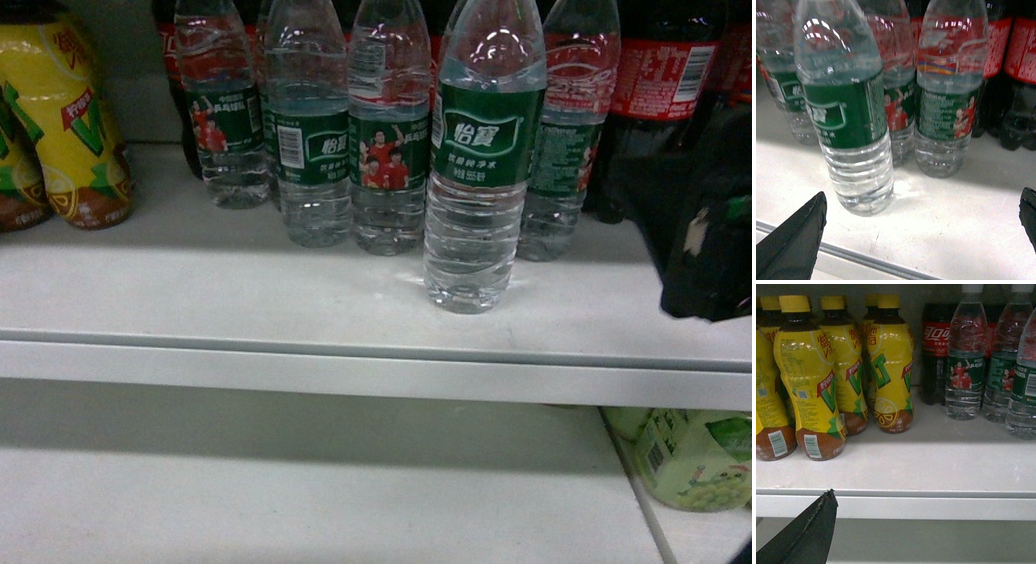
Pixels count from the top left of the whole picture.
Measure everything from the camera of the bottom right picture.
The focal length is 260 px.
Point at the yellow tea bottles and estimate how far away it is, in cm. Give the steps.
Pixel: (810, 380)
Opposite edges: (783, 383), (834, 370)
Apparent span = √((834 − 783)² + (383 − 370)²) = 53 px
Actual span ≈ 6.1 cm
Depth = focal length × actual span / apparent span = 260 × 6.1 / 53 = 29.9 cm
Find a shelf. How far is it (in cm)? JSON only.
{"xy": [918, 460], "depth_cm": 36.9}
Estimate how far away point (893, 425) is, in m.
0.419
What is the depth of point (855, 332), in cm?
36.2
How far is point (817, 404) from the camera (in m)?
0.321
